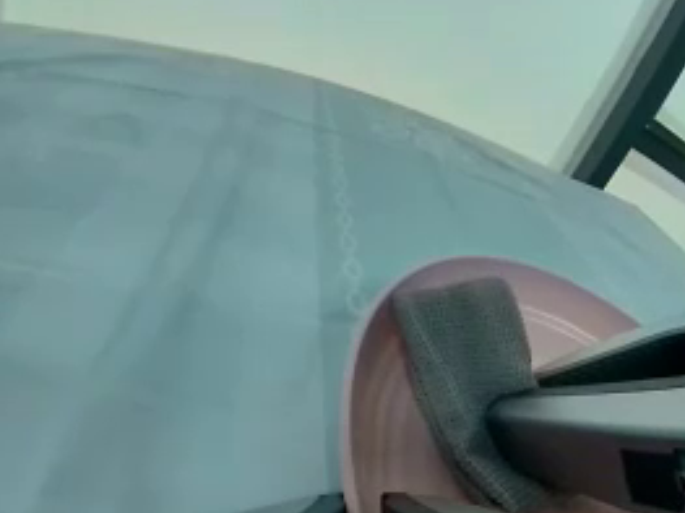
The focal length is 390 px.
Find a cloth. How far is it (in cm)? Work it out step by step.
Position in the image: (467, 376)
Endpoints: (423, 413), (537, 386)
Apparent size = sqrt((537 - 423)^2 + (413 - 386)^2) = 117 px
Real size ≈ 4.7 cm
Depth = focal length * real size / apparent size = 390 * 4.7 / 117 = 15.7 cm
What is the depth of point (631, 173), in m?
0.997
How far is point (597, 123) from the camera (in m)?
0.914
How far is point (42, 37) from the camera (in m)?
0.380
